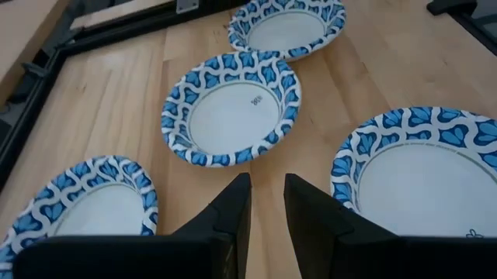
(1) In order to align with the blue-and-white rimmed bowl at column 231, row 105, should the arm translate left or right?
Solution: Left.
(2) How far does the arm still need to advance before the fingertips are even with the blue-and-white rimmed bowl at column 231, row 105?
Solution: 26.1 centimetres.
